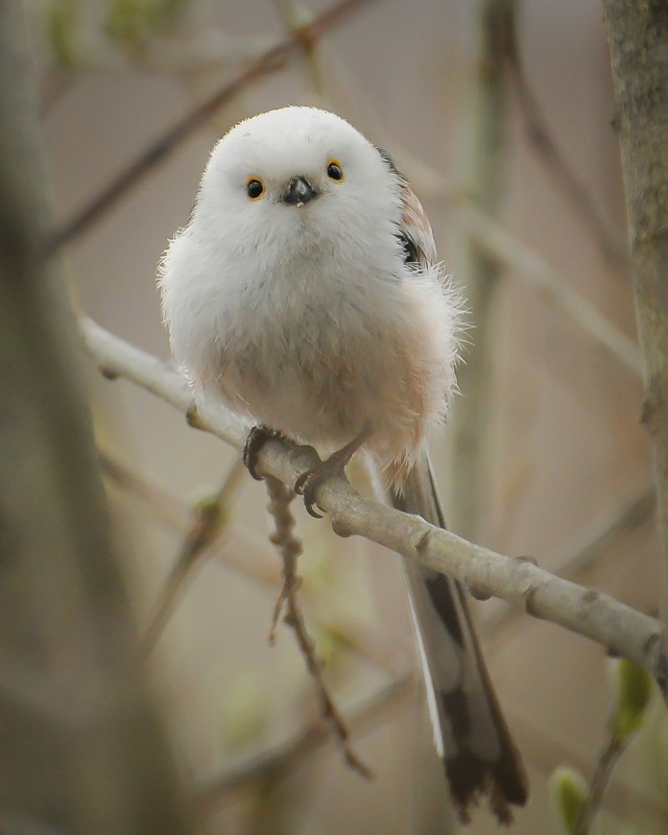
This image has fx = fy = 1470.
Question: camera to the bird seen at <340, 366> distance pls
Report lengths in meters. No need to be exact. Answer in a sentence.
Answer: From the viewpoint of this photo, the bird seen at <340, 366> is 0.25 meters away.

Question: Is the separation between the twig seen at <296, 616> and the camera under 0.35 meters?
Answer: Yes

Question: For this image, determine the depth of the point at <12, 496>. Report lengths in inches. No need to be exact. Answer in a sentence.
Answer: Along the camera's viewing axis, the point at <12, 496> is 7 inches out.

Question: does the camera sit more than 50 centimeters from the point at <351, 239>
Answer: No

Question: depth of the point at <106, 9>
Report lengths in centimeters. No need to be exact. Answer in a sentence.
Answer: Along the camera's viewing axis, the point at <106, 9> is 30 centimeters out.

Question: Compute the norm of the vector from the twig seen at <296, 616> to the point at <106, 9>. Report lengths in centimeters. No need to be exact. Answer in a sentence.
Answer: In the real scene, the twig seen at <296, 616> and the point at <106, 9> are separated by 14 centimeters, point to point.

